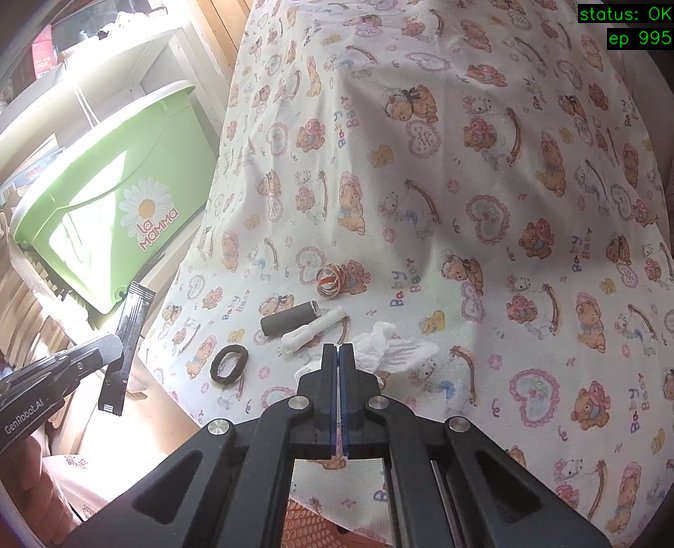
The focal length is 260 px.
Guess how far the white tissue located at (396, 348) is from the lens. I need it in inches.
6.1 inches.

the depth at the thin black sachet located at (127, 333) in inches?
5.4 inches.

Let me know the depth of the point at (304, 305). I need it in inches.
7.8 inches.

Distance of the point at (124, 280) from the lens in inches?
13.6 inches.

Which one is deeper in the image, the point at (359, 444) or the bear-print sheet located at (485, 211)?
The bear-print sheet located at (485, 211).

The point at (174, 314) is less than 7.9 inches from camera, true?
No.

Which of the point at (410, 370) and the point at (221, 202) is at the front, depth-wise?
The point at (410, 370).

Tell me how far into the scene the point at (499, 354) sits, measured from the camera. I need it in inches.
5.2 inches.

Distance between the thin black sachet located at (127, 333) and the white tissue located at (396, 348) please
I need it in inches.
7.4 inches.

